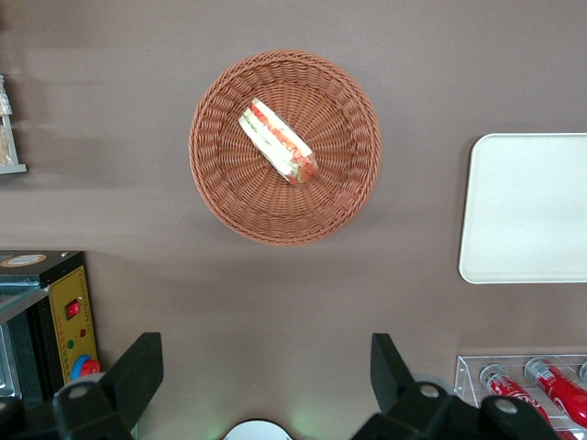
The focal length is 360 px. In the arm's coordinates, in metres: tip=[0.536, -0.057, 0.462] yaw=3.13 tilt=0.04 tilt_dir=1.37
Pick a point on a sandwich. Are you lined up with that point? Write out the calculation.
Sandwich: pixel (277, 143)
Going straight down, the gripper lands at: (289, 200)
Error right in the picture: about -0.013 m
Error up in the picture: about 0.094 m
Picture right, in the arm's axes = (cos(yaw), sin(yaw)) = (cos(3.13), sin(3.13)) = (-1.000, 0.012)
Picture up, in the arm's axes = (-sin(yaw), cos(yaw)) = (-0.012, -1.000)
Move = error right * picture right + error up * picture up = -0.013 * (-1.000, 0.012) + 0.094 * (-0.012, -1.000) = (0.012, -0.094) m
Target = tip + move = (0.536, -0.057) + (0.012, -0.094) = (0.548, -0.151) m
Distance to move = sqrt(0.012^2 + (-0.094)^2) = 0.095 m
Lined up (within 0.02 m)? 0.095 >= 0.02, so no
